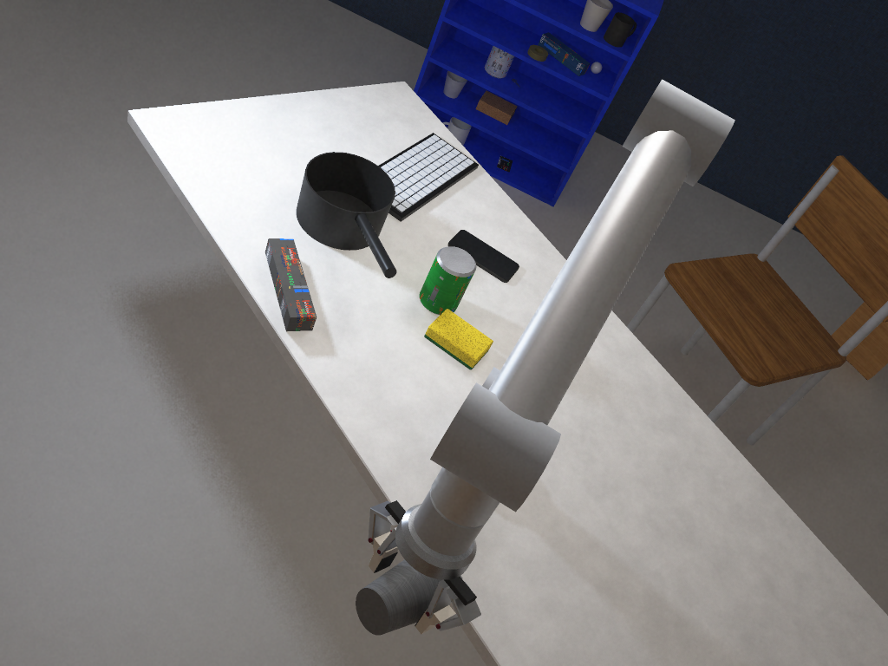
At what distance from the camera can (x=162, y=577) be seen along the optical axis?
1.840 metres

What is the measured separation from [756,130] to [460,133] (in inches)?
50.06

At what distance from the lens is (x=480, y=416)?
69.3 cm

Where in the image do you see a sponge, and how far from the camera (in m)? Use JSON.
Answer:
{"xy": [458, 339], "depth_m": 1.475}

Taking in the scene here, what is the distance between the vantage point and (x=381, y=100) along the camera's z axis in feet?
6.379

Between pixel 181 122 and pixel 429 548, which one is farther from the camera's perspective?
pixel 181 122

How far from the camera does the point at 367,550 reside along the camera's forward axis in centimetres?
204.4

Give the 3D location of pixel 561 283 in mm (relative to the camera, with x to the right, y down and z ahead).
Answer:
(107, -45, 772)

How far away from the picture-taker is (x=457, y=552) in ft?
2.493

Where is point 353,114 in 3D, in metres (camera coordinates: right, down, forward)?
(-0.200, -0.483, 1.871)

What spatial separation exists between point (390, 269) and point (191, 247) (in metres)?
1.296

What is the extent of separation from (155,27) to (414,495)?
257.5 centimetres

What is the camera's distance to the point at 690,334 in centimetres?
301.5

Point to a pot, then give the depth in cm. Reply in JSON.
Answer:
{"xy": [349, 192], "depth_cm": 167.4}

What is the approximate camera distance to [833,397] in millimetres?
3045

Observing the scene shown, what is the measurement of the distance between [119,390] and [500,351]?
1083 mm

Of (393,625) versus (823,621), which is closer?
(393,625)

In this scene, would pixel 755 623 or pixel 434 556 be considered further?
pixel 755 623

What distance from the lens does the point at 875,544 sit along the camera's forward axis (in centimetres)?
262.5
